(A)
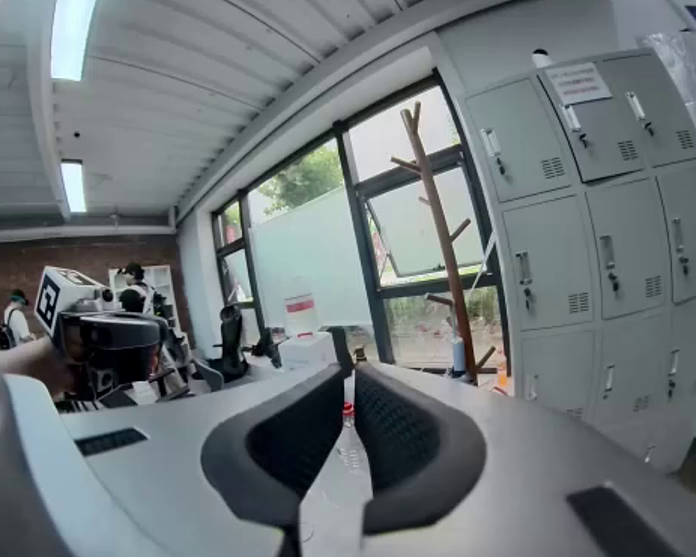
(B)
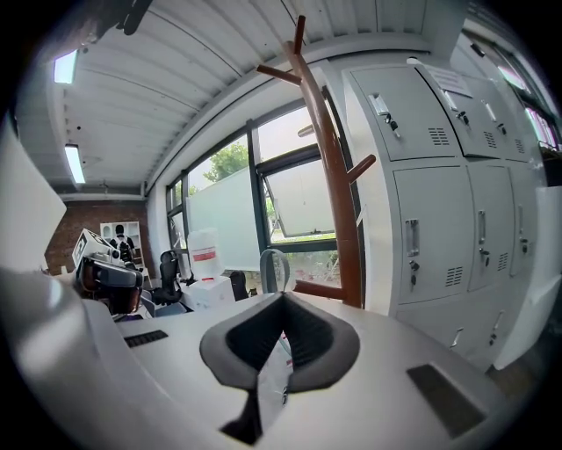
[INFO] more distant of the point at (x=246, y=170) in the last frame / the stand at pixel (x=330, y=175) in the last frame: The point at (x=246, y=170) in the last frame
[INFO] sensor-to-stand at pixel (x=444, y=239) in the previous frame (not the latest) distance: 0.60 metres
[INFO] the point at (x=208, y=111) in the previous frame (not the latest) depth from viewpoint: 1.62 metres
